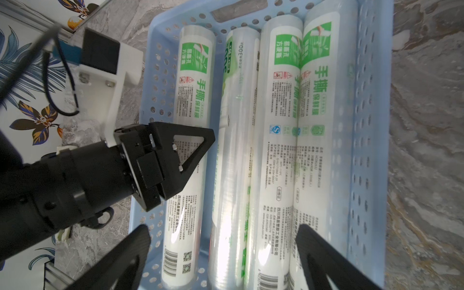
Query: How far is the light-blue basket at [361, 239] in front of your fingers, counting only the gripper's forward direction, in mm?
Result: 16 millimetres.
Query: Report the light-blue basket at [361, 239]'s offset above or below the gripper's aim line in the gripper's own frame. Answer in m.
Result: Down 0.026 metres.
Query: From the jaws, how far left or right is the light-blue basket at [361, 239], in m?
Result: Right 0.101 metres.
